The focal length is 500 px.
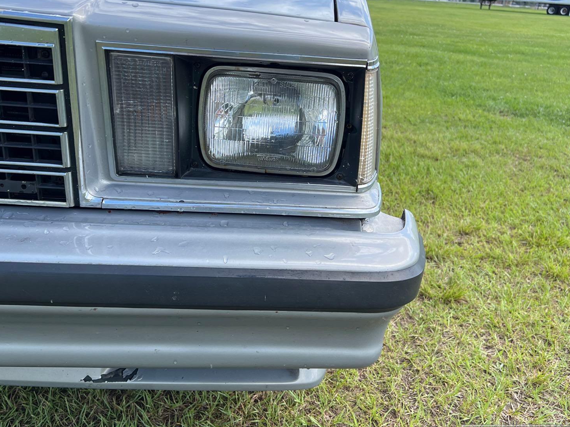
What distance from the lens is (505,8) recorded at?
5154cm

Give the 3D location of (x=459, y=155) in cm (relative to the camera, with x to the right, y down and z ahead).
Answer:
(144, -48, 422)

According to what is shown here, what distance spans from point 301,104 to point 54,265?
65cm

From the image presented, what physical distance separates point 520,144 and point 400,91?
2316 millimetres

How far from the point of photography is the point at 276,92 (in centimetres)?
117

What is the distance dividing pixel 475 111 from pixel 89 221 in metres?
5.33

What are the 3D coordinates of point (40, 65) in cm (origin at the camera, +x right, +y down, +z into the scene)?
(-51, -31, 103)

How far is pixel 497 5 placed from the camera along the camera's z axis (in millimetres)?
57082

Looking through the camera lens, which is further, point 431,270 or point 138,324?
point 431,270

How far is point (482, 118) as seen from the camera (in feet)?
17.5

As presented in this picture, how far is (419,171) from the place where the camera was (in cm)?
378

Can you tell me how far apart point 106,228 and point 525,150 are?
4.16m

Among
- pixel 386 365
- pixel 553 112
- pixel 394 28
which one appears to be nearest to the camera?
pixel 386 365

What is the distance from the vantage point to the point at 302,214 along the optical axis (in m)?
1.20

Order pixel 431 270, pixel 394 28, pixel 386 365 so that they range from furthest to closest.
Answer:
pixel 394 28
pixel 431 270
pixel 386 365

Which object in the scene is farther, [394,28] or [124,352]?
[394,28]

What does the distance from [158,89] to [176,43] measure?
0.11 m

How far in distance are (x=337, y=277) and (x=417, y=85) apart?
644cm

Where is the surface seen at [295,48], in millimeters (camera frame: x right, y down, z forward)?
(22, -358, 1086)

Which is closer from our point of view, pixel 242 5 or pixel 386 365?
pixel 242 5

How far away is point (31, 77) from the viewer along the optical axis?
1035 millimetres

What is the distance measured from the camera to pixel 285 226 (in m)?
1.17

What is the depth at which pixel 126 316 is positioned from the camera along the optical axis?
42.6 inches
